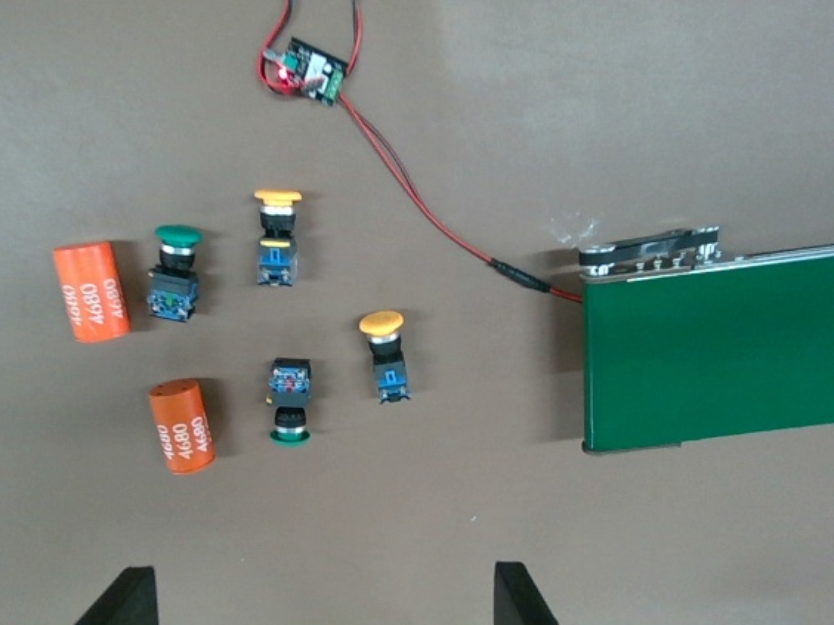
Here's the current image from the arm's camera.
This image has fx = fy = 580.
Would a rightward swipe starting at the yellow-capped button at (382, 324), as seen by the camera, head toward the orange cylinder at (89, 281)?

No.

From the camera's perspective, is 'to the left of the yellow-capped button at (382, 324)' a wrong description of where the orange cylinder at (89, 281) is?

No.

